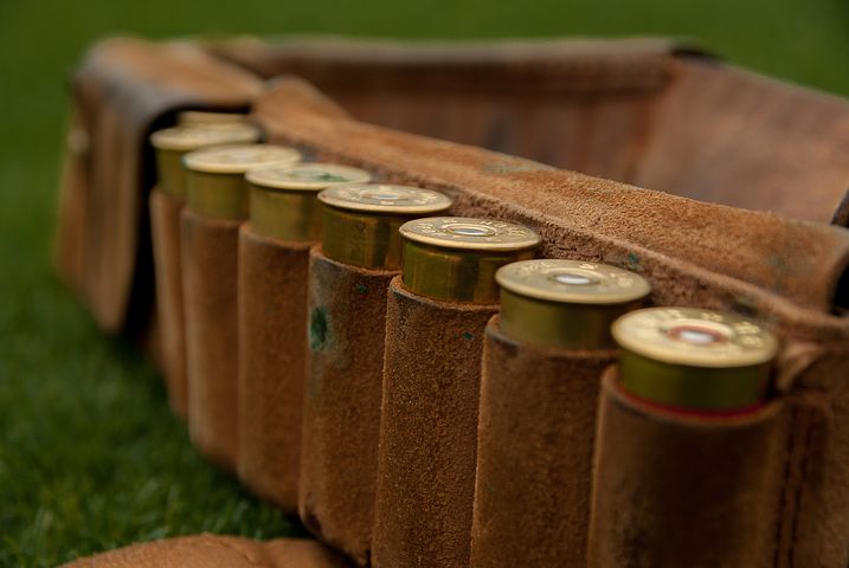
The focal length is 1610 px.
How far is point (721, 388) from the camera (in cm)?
21.3
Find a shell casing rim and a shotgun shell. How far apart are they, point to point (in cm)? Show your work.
Shell casing rim: at (693, 354), depth ≈ 21.3 cm
Shotgun shell: at (694, 357), depth ≈ 21.2 cm
Offset across the image ≈ 0.0 cm
Depth offset = 21.3 - 21.2 = 0.1 cm
Total distance = √(offset across the image² + depth offset²) = √(0.0² + 0.1²) = 0.1 cm
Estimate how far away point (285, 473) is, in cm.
31.2
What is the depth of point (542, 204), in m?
0.266
